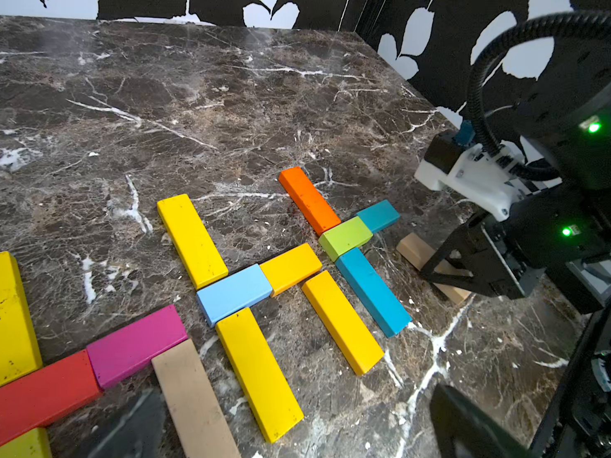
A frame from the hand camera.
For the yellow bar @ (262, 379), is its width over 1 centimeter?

yes

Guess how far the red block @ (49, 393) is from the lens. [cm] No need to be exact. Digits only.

17

